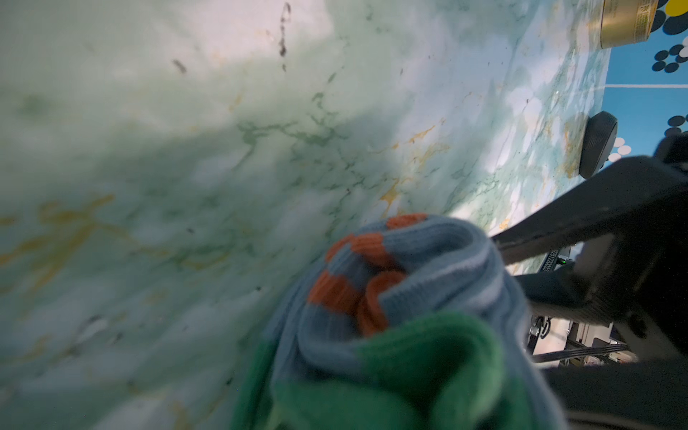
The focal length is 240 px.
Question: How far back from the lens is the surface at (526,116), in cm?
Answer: around 18.4 centimeters

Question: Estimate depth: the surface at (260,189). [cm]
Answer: around 6.5 centimeters

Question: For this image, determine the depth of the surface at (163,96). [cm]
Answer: around 4.9 centimeters

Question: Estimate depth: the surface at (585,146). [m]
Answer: around 0.358 meters

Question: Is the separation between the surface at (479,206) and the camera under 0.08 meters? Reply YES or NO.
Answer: NO

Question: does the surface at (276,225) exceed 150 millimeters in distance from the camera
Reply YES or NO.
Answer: NO

